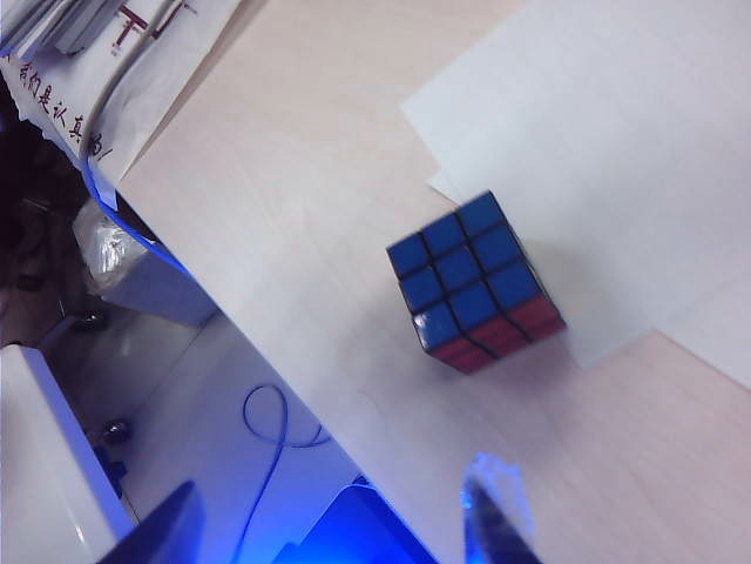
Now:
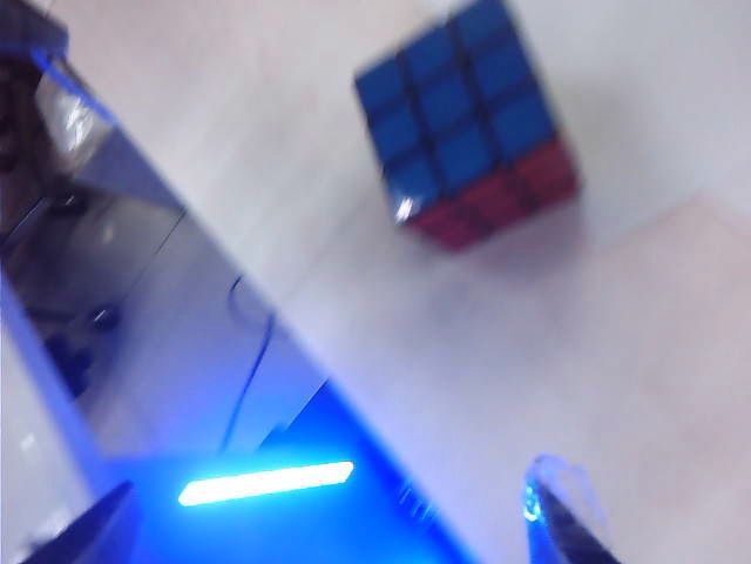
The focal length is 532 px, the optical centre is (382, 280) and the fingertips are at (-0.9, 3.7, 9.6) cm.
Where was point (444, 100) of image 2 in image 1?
[454, 268]
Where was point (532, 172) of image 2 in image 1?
[524, 316]
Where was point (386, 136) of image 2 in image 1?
[412, 289]
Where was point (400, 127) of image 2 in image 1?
[423, 283]
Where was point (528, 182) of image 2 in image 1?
[522, 323]
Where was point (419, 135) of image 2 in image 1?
[438, 292]
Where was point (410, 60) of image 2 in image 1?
[427, 238]
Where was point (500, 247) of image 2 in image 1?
[503, 370]
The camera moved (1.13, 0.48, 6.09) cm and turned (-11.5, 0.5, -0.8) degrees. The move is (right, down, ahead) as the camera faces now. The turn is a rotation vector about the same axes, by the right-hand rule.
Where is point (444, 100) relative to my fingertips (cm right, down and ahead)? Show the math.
Same point in image 1: (454, 268)
Lens distortion: small
Corrected for the turn = (454, 268) rotated by (11.5, -0.5, 0.8) degrees = (452, 160)
Disparity in y = 160 − 100 = 60 px
Pixels from centre = 160 − 280 = -120 px
Depth = (focal length × move down − pixels from centre × move ahead) / disparity = (532 × 0.48 − (-120) × 6.09) / 60 = (255.36 − (-730.8)) / 60 = 986.16 / 60 = 16.4 cm
Right of the camera = (x − centre x) × depth / focal length = (444 − 382) × 16.4 / 532 = 1.9 cm
Down from the camera = (y − centre y) × depth / focal length = (100 − 280) × 16.4 / 532 = -5.5 cm
Offset = (right, down, depth) − fingertips = (1.9, -5.5, 16.4) − (-0.9, 3.7, 9.6) = (2.8, -9.2, 6.8) cm
Between the fingers? no
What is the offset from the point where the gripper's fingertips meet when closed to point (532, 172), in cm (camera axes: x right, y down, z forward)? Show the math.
Same point in image 1: (524, 316)
Lens distortion: small
Corrected for the turn = (524, 316) rotated by (11.5, -0.5, 0.8) degrees = (520, 211)
Disparity in y = 211 − 172 = 39 px
Pixels from centre = 211 − 280 = -69 px
Depth = (focal length × move down − pixels from centre × move ahead) / disparity = (532 × 0.48 − (-69) × 6.09) / 39 = (255.36 − (-420.21)) / 39 = 675.57 / 39 = 17.3 cm
Right of the camera = (x − centre x) × depth / focal length = (532 − 382) × 17.3 / 532 = 4.9 cm
Down from the camera = (y − centre y) × depth / focal length = (172 − 280) × 17.3 / 532 = -3.5 cm
Offset = (right, down, depth) − fingertips = (4.9, -3.5, 17.3) − (-0.9, 3.7, 9.6) = (5.8, -7.2, 7.7) cm
Between the fingers? no
